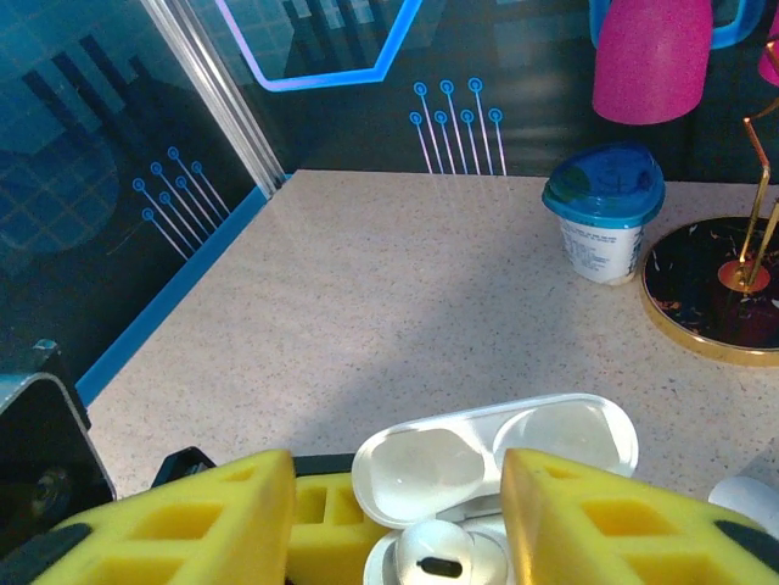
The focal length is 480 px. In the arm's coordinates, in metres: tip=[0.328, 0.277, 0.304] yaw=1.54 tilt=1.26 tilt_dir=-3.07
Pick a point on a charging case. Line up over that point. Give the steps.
Charging case: pixel (487, 457)
Spot straight below the gripper: (415, 498)
Gap right in the picture: about 0.016 m
Gap up in the picture: about 0.005 m
Picture right, in the arm's axes = (cos(yaw), sin(yaw)) = (cos(1.54), sin(1.54)) = (0.031, 1.000)
Picture up, in the arm's axes = (-sin(yaw), cos(yaw)) = (-1.000, 0.031)
Move = gap right * picture right + gap up * picture up = 0.016 * (0.031, 1.000) + 0.005 * (-1.000, 0.031) = (-0.005, 0.016) m
Goal = tip + move = (0.328, 0.277) + (-0.005, 0.016) = (0.323, 0.293) m
Length of the move = sqrt((-0.005)^2 + 0.016^2) = 0.017 m
Already lined up (within 0.02 m)? 0.017 < 0.02, so yes
